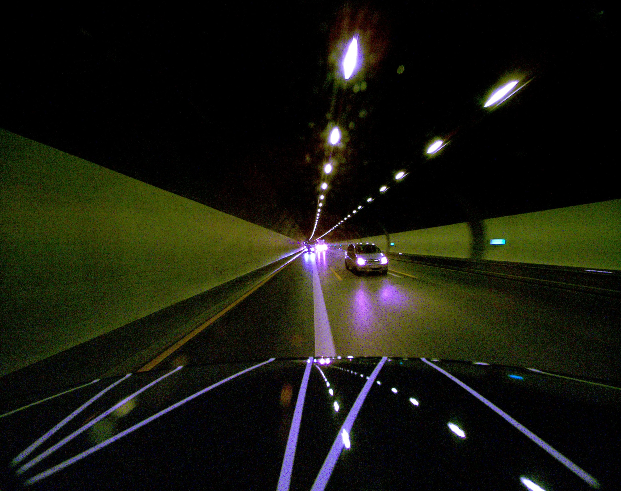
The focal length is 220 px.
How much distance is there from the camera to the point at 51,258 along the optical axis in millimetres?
3310

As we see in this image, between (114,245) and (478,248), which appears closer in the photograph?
(114,245)

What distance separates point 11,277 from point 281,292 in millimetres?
6032

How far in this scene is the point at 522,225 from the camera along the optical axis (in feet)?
43.6

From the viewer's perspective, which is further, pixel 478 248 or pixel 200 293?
pixel 478 248

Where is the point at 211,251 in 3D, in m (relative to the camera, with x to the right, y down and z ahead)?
(-3.92, 0.16, 8.53)

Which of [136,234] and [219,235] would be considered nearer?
[136,234]

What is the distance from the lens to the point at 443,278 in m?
9.43

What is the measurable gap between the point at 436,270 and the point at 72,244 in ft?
45.5

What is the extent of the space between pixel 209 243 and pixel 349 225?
50.8 metres

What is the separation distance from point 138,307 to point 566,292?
1130 cm

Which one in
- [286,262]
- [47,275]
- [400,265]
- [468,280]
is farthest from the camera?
[286,262]

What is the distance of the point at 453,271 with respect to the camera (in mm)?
11498

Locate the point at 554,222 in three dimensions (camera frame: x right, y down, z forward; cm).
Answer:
(1281, -135, 1152)

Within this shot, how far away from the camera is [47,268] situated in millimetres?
3259

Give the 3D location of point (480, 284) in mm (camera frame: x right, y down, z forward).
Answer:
(6189, 1343, 7978)

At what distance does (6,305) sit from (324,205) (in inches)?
1304

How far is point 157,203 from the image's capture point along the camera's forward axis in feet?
17.9

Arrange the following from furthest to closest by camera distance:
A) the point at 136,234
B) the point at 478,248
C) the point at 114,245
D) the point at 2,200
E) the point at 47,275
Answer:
the point at 478,248 → the point at 136,234 → the point at 114,245 → the point at 47,275 → the point at 2,200

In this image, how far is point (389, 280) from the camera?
9492 mm

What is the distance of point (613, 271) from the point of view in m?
9.20

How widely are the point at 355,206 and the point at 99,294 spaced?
118 feet

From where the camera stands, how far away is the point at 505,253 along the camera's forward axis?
1452 cm
